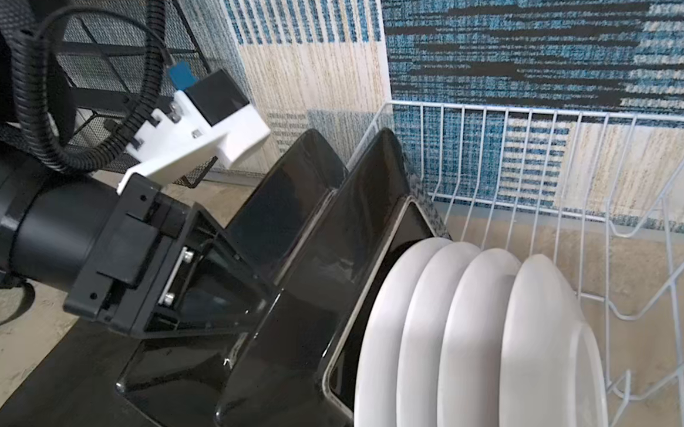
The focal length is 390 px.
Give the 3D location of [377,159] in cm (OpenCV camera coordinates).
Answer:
(2.5, -3.3, 27.3)

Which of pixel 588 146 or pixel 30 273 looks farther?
pixel 588 146

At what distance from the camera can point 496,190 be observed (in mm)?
529

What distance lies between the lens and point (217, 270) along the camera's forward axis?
0.21 meters

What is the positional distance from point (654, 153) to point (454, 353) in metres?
0.38

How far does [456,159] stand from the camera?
52.9 centimetres

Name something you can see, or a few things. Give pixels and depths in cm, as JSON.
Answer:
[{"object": "patterned back wall", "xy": [542, 30], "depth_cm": 40.2}]

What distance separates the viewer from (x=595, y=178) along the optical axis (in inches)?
18.21

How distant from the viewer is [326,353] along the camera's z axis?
20.3cm

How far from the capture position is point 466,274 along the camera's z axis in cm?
23.2

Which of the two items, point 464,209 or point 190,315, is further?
point 464,209

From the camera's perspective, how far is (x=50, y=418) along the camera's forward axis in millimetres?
425

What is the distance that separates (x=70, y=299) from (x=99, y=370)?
348 mm

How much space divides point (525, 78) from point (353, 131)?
233mm

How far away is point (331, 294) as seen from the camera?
0.712ft

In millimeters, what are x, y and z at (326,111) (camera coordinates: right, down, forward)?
(-19, -130, 575)

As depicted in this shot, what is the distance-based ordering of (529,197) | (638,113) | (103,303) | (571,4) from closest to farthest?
(103,303) → (571,4) → (638,113) → (529,197)
